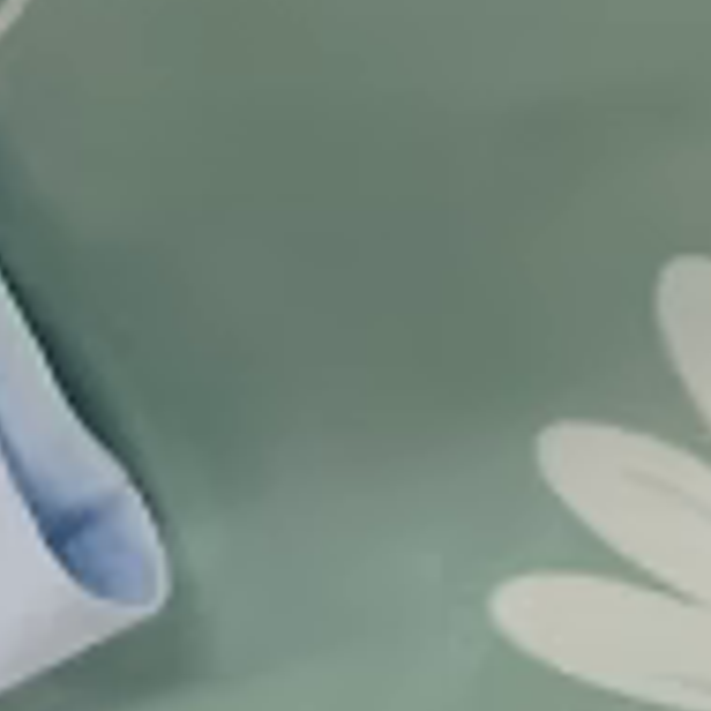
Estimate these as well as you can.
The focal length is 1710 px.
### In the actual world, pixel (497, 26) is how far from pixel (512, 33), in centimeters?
0.2 cm

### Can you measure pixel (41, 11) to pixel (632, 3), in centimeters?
7.2 cm

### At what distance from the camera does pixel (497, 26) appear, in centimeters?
19.9 cm

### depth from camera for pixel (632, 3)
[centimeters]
19.4 cm

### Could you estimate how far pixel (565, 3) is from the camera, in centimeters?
19.6 cm

